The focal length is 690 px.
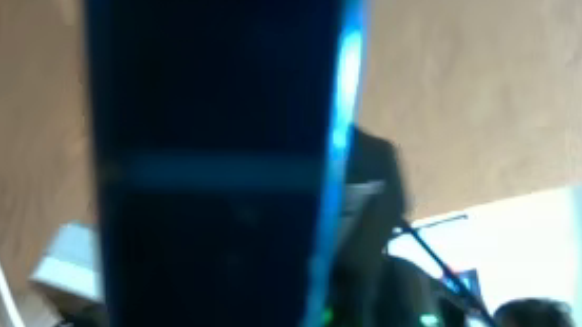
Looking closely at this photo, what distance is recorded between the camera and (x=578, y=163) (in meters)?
0.90

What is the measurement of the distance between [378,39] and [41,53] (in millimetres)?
399

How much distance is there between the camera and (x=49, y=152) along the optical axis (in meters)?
0.74

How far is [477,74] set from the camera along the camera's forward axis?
0.86m

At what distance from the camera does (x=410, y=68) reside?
86.7 centimetres

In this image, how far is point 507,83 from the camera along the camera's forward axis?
0.86m

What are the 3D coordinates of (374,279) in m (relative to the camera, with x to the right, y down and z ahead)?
(0.036, 0.052, 0.308)

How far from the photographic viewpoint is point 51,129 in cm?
76.1

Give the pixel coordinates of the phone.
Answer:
(224,174)

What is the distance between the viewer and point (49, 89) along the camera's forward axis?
0.79 meters

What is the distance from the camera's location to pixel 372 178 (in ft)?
0.94

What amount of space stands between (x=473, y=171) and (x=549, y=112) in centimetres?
11.2

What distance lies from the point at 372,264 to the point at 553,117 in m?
0.65

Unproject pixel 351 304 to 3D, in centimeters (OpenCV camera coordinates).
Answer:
(2.6, 6.3, 30.4)
